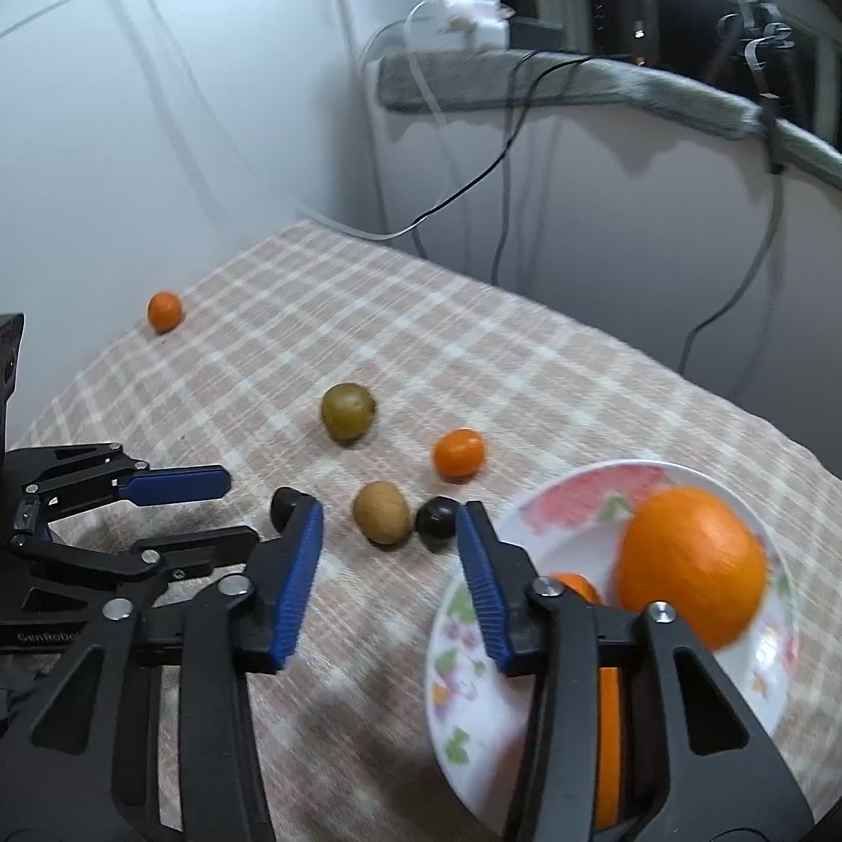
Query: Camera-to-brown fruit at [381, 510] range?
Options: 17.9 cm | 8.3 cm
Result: 17.9 cm
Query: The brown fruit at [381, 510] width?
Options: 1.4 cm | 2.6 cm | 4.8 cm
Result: 2.6 cm
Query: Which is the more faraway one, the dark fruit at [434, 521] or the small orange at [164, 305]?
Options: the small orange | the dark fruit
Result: the small orange
